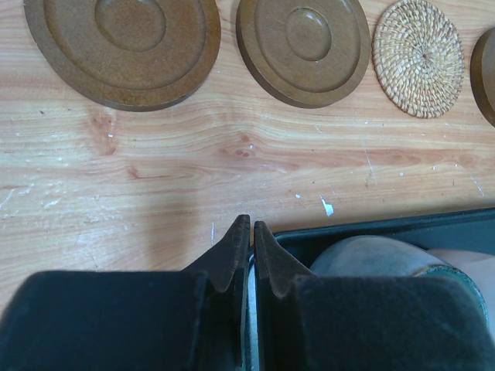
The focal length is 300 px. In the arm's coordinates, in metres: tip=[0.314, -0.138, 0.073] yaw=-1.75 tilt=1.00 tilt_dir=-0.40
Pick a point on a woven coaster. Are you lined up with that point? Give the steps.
Woven coaster: at (418, 57)
Spot straight below the gripper: (221, 222)
Gap right in the image ≈ 0.170 m
Gap up in the image ≈ 0.149 m
Image right, in the arm's axes = (cos(yaw), sin(yaw)) = (cos(-1.75), sin(-1.75)) = (-0.178, -0.984)
Image up, in the arm's axes = (-sin(yaw), cos(yaw)) = (0.984, -0.178)
Move = gap right × image right + gap up × image up = 0.170 × (-0.178, -0.984) + 0.149 × (0.984, -0.178) = (0.116, -0.194) m
Target = tip + move = (0.314, -0.138) + (0.116, -0.194) = (0.430, -0.332) m
Distance to move = √(0.116² + (-0.194)²) = 0.226 m
Lined up (within 0.02 m)? 0.226 ≥ 0.02, so no
